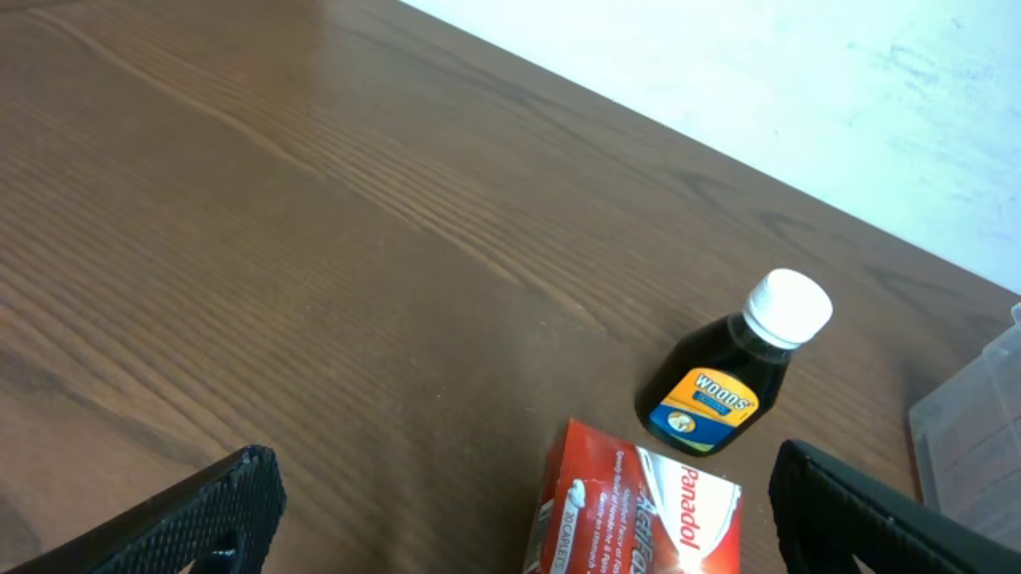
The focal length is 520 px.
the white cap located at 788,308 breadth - 3 cm
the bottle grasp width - 5 cm
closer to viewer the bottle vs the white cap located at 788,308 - the white cap
